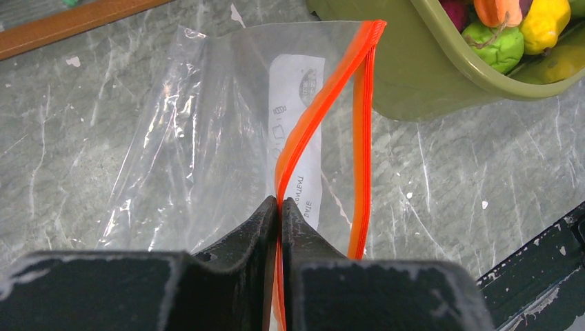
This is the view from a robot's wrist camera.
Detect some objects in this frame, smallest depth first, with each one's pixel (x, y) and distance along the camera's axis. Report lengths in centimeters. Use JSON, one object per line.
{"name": "green plastic object", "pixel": [425, 69], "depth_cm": 23.7}
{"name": "brown wooden strip", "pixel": [19, 39], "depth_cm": 27.9}
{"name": "green toy pepper", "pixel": [502, 49], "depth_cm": 30.0}
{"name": "yellow toy vegetable", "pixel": [546, 20], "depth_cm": 30.2}

